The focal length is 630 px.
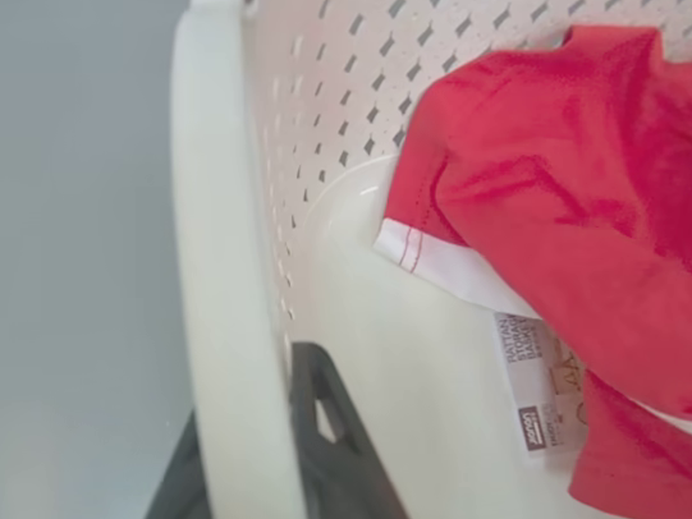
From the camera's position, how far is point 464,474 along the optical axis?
21.8 cm

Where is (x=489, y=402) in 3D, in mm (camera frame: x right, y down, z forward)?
(50, 51, 226)

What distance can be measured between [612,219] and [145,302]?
16.5cm

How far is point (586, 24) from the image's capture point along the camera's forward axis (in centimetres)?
21.9

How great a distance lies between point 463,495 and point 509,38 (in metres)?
0.152

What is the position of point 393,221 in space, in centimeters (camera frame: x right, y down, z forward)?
(1.5, -1.3, 22.5)

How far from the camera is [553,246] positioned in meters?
0.202

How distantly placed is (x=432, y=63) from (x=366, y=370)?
10.4cm

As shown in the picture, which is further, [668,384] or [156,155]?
[156,155]

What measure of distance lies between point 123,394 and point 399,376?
0.102 m

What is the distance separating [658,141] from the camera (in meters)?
0.221

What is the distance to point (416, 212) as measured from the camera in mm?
223

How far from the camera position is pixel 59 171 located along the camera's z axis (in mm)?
240

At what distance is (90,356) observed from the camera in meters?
0.226

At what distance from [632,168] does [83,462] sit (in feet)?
0.705

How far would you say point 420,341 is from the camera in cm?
22.9

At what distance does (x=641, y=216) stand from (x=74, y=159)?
0.668 feet

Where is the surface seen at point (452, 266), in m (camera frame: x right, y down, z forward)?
(0.036, 0.003, 0.227)

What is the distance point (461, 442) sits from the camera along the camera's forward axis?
0.221m
